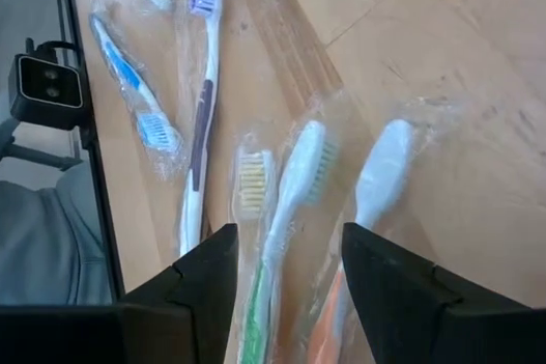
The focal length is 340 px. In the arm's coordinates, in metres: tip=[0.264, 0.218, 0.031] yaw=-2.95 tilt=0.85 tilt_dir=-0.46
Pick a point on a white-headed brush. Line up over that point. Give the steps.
White-headed brush: at (374, 193)
Spot straight below the gripper: (338, 232)
Error right in the image ≈ 0.022 m
Error up in the image ≈ 0.014 m
Image right, in the arm's axes = (cos(yaw), sin(yaw)) = (cos(-2.95), sin(-2.95)) = (-0.982, -0.190)
Image up, in the arm's axes = (-sin(yaw), cos(yaw)) = (0.190, -0.982)
Move = error right × image right + error up × image up = 0.022 × (-0.982, -0.190) + 0.014 × (0.190, -0.982) = (-0.019, -0.018) m
Target = tip + move = (0.264, 0.218) + (-0.019, -0.018) = (0.245, 0.200) m
Length of the move = √((-0.019)² + (-0.018)²) = 0.026 m
Lined up to begin with (within 0.02 m)? 0.026 ≥ 0.02, so no
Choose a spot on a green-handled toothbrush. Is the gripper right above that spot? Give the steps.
Green-handled toothbrush: at (281, 224)
Spot straight below the gripper: (338, 232)
Error right in the image ≈ -0.010 m
Error up in the image ≈ 0.004 m
Image right, in the arm's axes = (cos(yaw), sin(yaw)) = (cos(-2.95), sin(-2.95)) = (-0.982, -0.190)
Image up, in the arm's axes = (-sin(yaw), cos(yaw)) = (0.190, -0.982)
Move = error right × image right + error up × image up = -0.010 × (-0.982, -0.190) + 0.004 × (0.190, -0.982) = (0.011, -0.002) m
Target = tip + move = (0.264, 0.218) + (0.011, -0.002) = (0.275, 0.216) m
Length of the move = √(0.011² + (-0.002)²) = 0.011 m
Lined up (within 0.02 m)? 0.011 < 0.02, so yes
